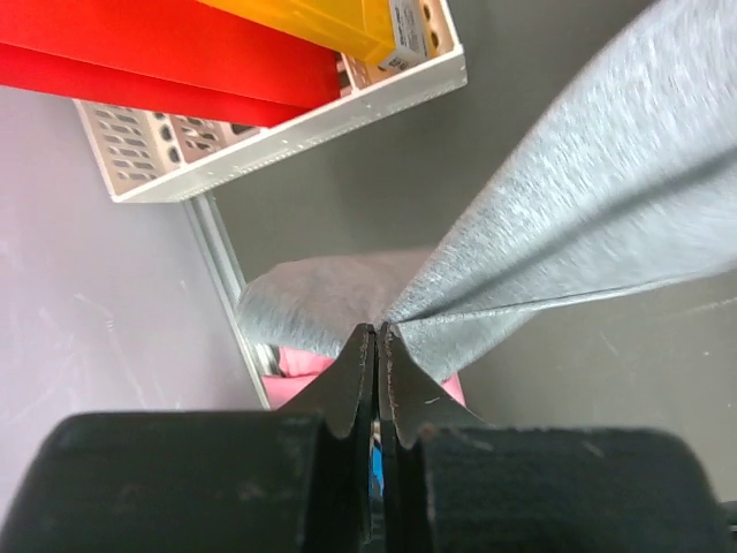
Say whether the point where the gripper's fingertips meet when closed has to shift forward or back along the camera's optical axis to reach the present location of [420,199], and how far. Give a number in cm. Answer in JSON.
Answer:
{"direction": "forward", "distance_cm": 27.8}

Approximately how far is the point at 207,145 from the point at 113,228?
0.119 m

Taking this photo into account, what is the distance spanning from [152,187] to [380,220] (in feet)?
0.685

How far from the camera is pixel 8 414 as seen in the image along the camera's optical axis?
11.80 inches

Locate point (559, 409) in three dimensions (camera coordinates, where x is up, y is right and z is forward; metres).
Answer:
(-0.127, 0.178, 0.430)

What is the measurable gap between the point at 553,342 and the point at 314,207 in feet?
0.869

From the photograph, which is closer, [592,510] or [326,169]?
[592,510]

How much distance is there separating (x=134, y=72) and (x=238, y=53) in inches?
3.11

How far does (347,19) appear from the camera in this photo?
26.1 cm

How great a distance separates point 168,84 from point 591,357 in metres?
0.403

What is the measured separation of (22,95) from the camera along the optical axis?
370mm

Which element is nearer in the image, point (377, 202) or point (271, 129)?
point (271, 129)

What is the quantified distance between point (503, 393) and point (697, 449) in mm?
178

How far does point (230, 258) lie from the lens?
48.9 centimetres

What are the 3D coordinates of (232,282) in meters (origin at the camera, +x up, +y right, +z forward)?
(-0.006, -0.157, 0.497)

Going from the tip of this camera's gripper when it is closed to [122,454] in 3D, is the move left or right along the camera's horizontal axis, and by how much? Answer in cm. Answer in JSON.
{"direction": "left", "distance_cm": 1.9}

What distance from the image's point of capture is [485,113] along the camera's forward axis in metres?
0.401

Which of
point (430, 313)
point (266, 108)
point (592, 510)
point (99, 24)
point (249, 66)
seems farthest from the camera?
point (266, 108)

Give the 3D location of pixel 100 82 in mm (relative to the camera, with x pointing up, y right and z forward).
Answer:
(100, -141, 228)

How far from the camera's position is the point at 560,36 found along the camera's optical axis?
37.6 centimetres

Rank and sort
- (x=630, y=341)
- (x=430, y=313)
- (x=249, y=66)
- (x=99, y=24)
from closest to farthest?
1. (x=430, y=313)
2. (x=99, y=24)
3. (x=249, y=66)
4. (x=630, y=341)

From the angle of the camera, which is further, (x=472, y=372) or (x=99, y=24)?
(x=472, y=372)

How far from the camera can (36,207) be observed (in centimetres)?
35.6

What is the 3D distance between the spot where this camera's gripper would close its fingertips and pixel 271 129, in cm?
26.3

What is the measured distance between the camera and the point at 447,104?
407mm

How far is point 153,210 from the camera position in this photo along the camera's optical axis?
475 millimetres

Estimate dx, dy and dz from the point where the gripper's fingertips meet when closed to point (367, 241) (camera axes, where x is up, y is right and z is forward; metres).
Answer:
(0.055, -0.007, 0.297)
